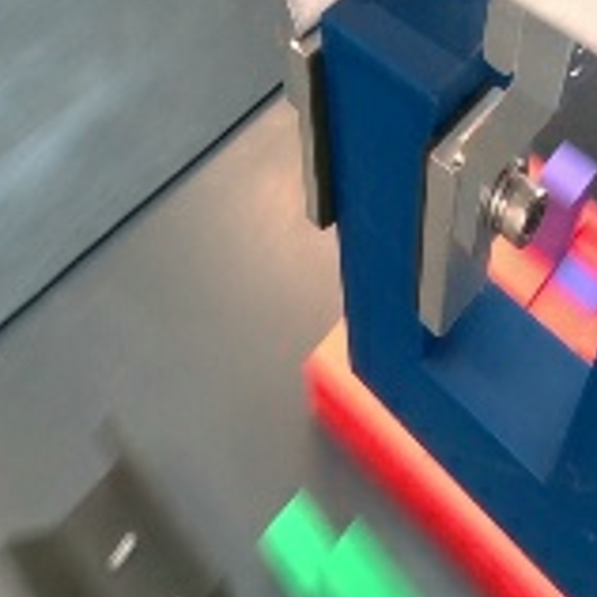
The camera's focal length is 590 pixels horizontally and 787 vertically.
Looking at this photo, is point column 266, row 474 farther from the camera than point column 500, row 28? (yes/no) yes
Looking at this photo, is point column 549, row 273 farther from the camera than point column 156, row 92? (yes/no) no
Looking at this photo, is point column 111, row 409 farther from the camera than point column 92, row 236? (yes/no) no
quick q: point column 251, row 368 under 24 centimetres from the cam? (yes/no) no
Judging from the image, how far is point column 111, row 409 from point column 549, row 273 in cm? Number only. 34.3
